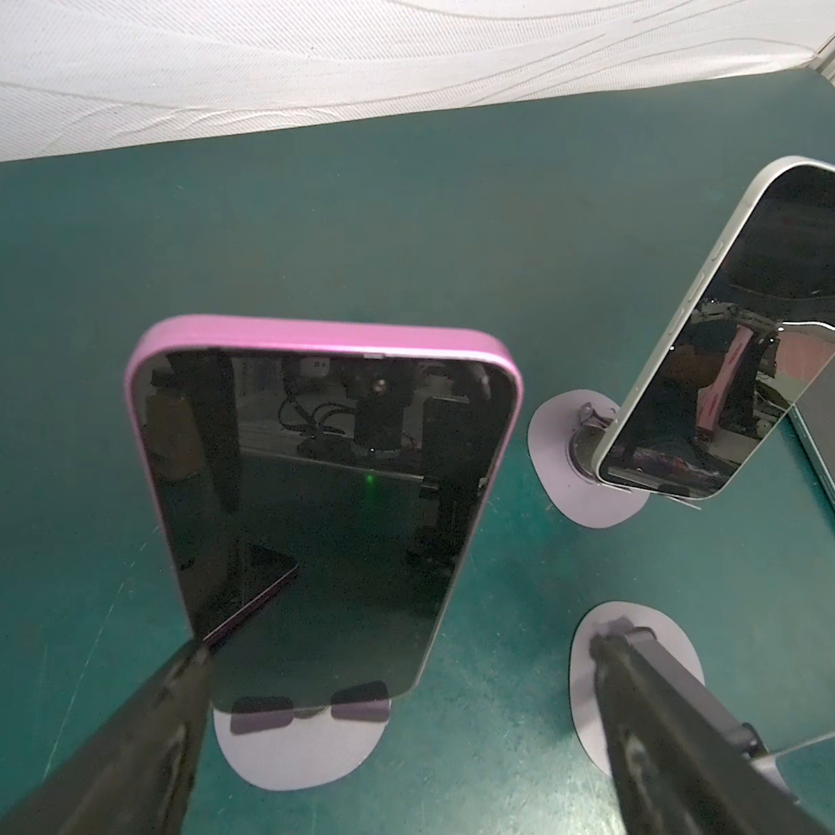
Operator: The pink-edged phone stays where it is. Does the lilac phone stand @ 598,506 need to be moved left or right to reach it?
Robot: left
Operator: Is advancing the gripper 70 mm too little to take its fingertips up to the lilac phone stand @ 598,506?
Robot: yes
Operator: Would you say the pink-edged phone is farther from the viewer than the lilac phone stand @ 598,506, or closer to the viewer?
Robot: closer
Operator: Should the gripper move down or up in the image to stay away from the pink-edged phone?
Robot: down
